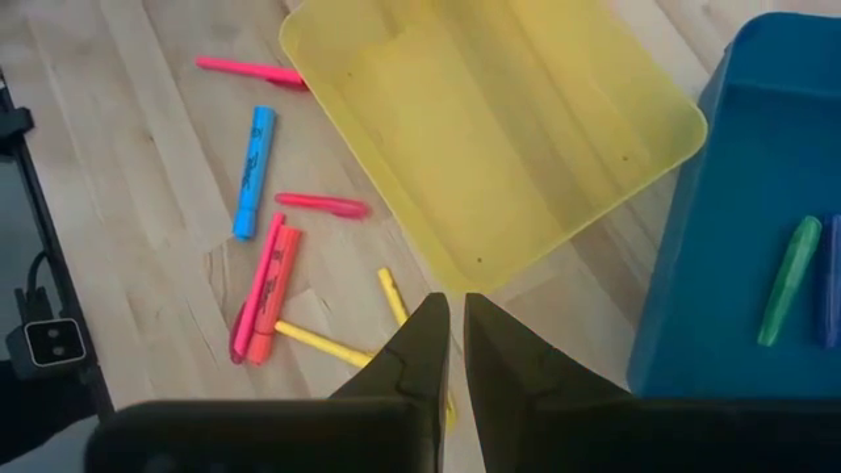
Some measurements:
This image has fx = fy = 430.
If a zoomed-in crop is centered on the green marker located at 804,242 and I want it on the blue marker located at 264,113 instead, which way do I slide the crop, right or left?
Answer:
left
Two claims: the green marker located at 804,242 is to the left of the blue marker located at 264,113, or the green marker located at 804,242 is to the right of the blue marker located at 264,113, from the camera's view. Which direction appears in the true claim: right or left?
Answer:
right
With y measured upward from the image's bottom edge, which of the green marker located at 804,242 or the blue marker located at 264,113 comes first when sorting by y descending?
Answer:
the blue marker
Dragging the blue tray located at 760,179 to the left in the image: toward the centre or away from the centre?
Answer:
toward the centre
